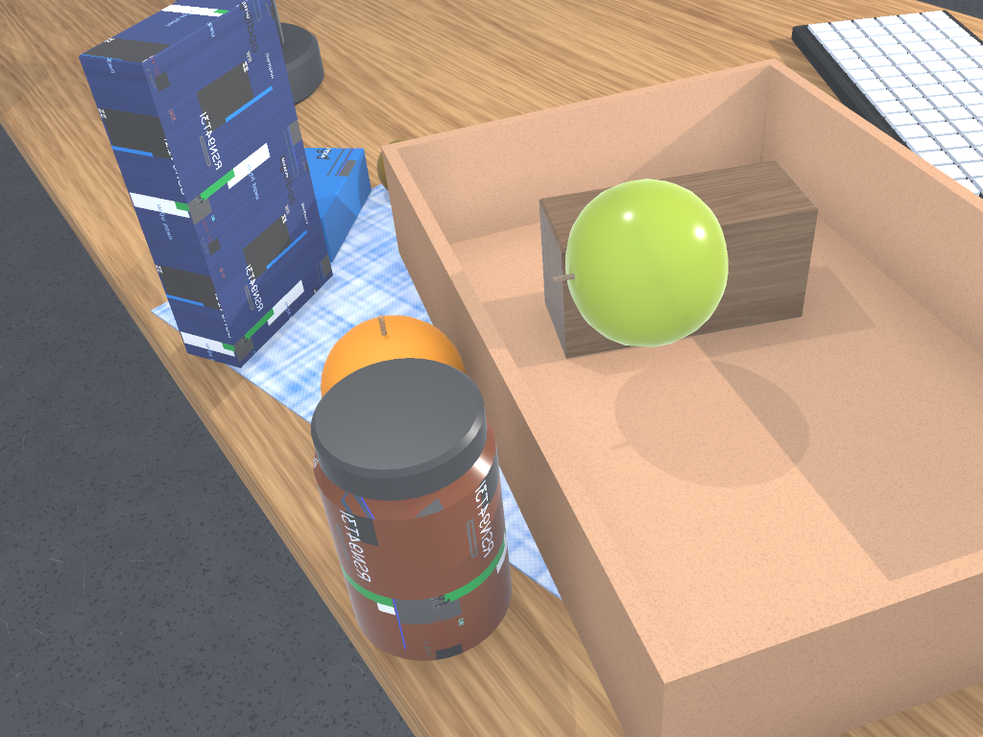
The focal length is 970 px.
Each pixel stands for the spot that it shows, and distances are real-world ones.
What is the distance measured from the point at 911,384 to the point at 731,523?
5.25 inches

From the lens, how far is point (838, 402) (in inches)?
18.85

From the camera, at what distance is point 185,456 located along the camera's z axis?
5.382 feet

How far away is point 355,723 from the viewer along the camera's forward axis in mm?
1236

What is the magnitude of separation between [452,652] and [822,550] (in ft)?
0.53

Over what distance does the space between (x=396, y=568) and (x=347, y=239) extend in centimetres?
33.6

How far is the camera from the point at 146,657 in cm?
133.8

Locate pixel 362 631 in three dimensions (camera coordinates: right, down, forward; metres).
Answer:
(-0.053, 0.108, 0.397)

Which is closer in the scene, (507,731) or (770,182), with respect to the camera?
(507,731)

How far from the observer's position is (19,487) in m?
1.62

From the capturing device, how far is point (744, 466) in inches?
17.77

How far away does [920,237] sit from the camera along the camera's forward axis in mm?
518

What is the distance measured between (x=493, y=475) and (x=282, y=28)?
63.0 cm

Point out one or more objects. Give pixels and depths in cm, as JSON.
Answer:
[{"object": "box", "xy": [214, 169], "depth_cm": 48.7}]

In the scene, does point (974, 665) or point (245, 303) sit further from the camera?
point (245, 303)

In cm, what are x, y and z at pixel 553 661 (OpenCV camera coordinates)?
(2.5, 11.7, 38.6)

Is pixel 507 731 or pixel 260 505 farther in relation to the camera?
pixel 260 505

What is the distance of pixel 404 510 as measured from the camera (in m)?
0.33
